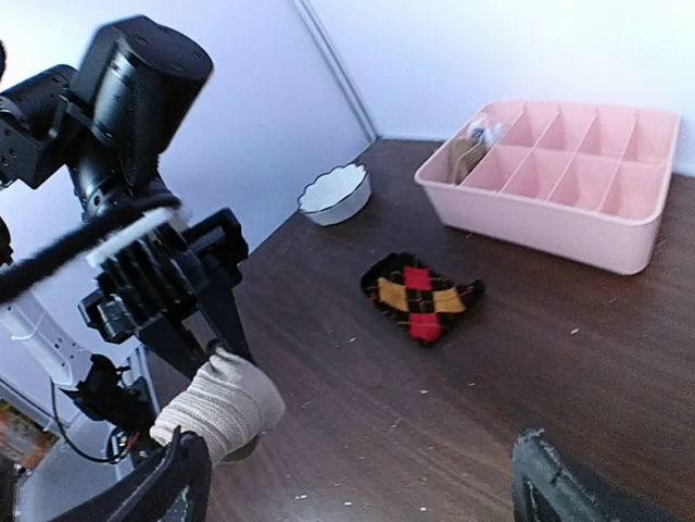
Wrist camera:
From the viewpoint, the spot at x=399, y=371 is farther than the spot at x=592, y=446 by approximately one hundred forty-nine millimetres.
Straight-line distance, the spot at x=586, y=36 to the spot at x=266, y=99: six hundred eight millimetres.
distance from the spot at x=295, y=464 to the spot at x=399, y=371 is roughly one hundred forty-nine millimetres
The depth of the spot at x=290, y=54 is seven hundred fourteen millimetres.
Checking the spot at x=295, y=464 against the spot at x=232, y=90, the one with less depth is the spot at x=295, y=464.
